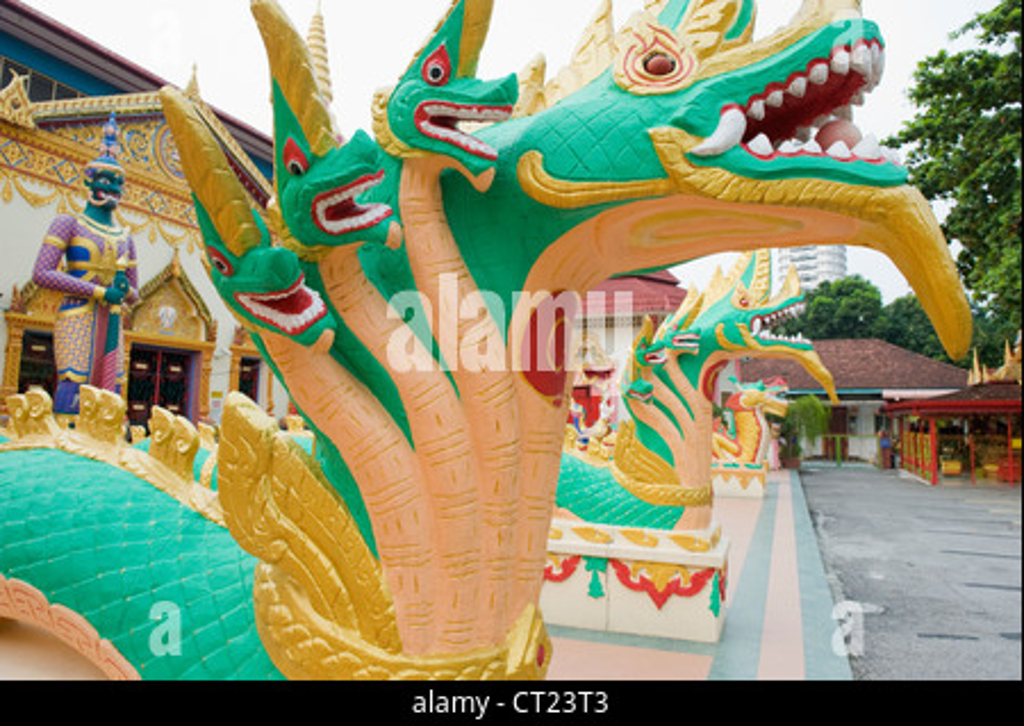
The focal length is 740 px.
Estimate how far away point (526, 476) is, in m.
2.118
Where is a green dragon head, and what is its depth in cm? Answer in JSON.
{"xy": [244, 242], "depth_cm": 180.9}
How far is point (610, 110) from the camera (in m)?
1.960
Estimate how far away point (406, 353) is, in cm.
198.9
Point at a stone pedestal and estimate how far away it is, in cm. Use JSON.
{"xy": [636, 581], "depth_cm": 450.0}
